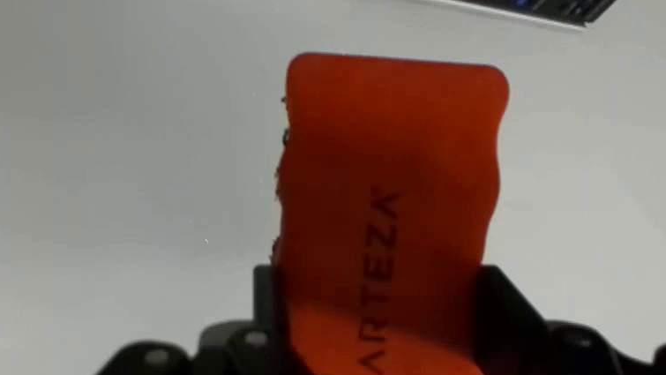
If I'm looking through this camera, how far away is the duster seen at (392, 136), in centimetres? Roughly 15.3 centimetres from the viewpoint.
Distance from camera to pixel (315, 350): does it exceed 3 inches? Yes
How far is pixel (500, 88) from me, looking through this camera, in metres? The camera is 0.155 metres from pixel (500, 88).
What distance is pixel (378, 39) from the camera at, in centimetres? I'd say 39.3 centimetres.
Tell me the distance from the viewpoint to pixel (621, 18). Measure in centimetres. 49.2 centimetres or so.
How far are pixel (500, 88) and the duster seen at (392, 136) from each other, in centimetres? Roughly 2.7 centimetres in a straight line.
